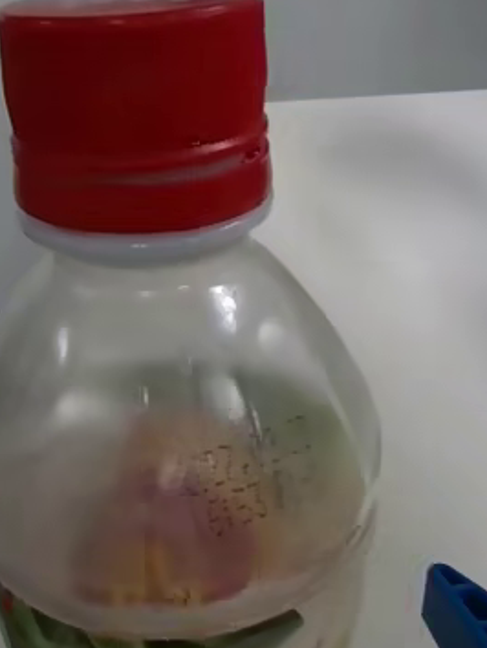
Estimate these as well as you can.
Input: How far is the surface at (x=61, y=374) from where the picture was taken?
Output: about 9 centimetres
Input: Which is nearer to us in this shot, the surface at (x=334, y=546) or the surface at (x=134, y=114)?
Output: the surface at (x=134, y=114)
Input: Say the depth of the bottle at (x=173, y=528).
Output: about 9 centimetres
Input: camera distance: the surface at (x=403, y=583) less than the surface at (x=187, y=37)? Answer yes or no.
Output: no
Input: How far does the surface at (x=226, y=480) lie from the point of view of this shot?
Output: about 9 centimetres
